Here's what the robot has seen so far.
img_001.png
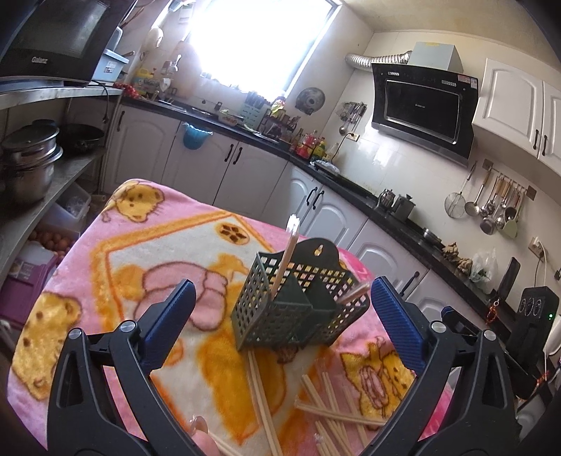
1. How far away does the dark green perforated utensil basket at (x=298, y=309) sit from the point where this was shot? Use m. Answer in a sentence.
Relative to the camera, the dark green perforated utensil basket at (x=298, y=309) sits at a depth of 0.243 m.
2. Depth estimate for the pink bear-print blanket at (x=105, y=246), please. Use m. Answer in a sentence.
Looking through the camera, the pink bear-print blanket at (x=105, y=246) is about 0.274 m away.
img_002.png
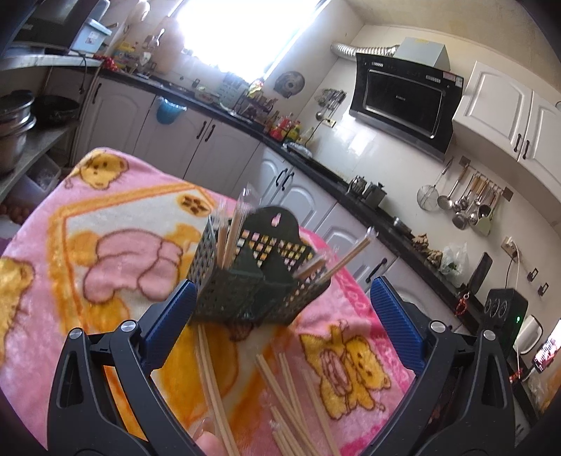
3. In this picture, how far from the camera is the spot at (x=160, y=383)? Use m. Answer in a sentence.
The estimated depth of the spot at (x=160, y=383) from the camera is 0.148 m.
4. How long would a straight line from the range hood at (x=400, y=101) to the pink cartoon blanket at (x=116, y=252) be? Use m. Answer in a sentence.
A string stretched from the range hood at (x=400, y=101) to the pink cartoon blanket at (x=116, y=252) would measure 1.657 m.
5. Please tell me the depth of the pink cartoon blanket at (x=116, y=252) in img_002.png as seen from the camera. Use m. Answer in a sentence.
The camera sees the pink cartoon blanket at (x=116, y=252) in img_002.png at a depth of 0.242 m.
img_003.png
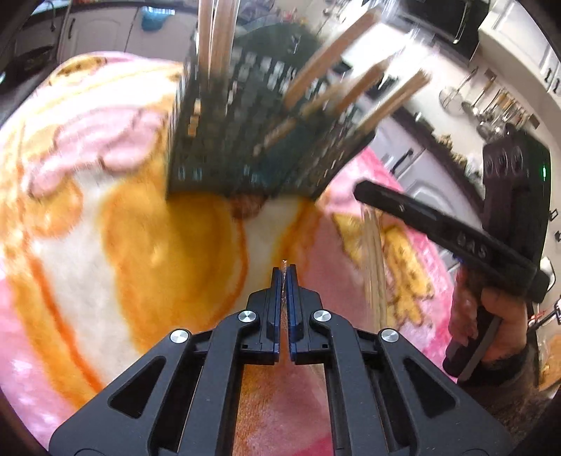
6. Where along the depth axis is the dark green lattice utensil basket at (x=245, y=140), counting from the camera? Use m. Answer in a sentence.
The distance from the camera to the dark green lattice utensil basket at (x=245, y=140) is 0.149 m.
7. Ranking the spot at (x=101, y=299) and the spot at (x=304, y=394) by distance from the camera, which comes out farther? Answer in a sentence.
Between the spot at (x=101, y=299) and the spot at (x=304, y=394), the one lying at greater depth is the spot at (x=304, y=394).
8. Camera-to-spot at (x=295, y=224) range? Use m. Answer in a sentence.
In this image, the depth of the spot at (x=295, y=224) is roughly 0.213 m.
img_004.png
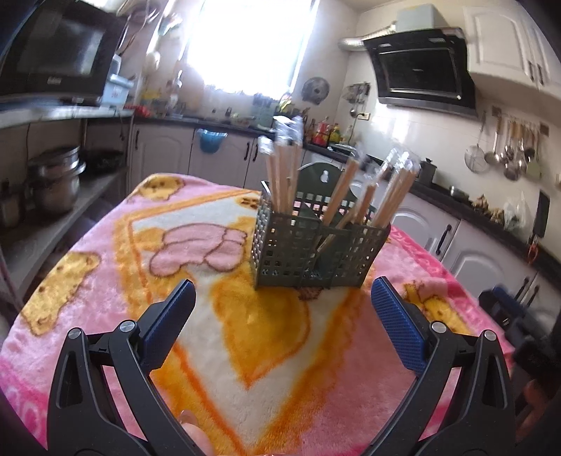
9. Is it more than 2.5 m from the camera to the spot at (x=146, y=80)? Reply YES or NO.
NO
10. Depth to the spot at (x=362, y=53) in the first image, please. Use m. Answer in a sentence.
The spot at (x=362, y=53) in the first image sits 1.781 m from the camera.
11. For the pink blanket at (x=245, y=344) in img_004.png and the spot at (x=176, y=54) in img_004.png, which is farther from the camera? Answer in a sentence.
Between the spot at (x=176, y=54) in img_004.png and the pink blanket at (x=245, y=344) in img_004.png, the one that lies farther from the camera is the spot at (x=176, y=54) in img_004.png.
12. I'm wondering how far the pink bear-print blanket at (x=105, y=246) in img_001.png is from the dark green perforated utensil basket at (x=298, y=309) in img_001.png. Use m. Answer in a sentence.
From the dark green perforated utensil basket at (x=298, y=309) in img_001.png to the pink bear-print blanket at (x=105, y=246) in img_001.png it is 0.323 m.
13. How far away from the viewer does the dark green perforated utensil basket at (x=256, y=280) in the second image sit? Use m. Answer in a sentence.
The range from the camera to the dark green perforated utensil basket at (x=256, y=280) in the second image is 0.233 m.
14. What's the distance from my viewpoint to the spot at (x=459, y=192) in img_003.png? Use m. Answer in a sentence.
The range from the camera to the spot at (x=459, y=192) in img_003.png is 0.526 m.
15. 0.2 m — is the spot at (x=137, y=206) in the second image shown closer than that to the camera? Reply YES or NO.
NO
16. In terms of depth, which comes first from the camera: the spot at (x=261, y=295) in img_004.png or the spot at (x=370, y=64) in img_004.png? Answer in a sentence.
Depth-wise, of the spot at (x=261, y=295) in img_004.png and the spot at (x=370, y=64) in img_004.png, the nearer is the spot at (x=261, y=295) in img_004.png.
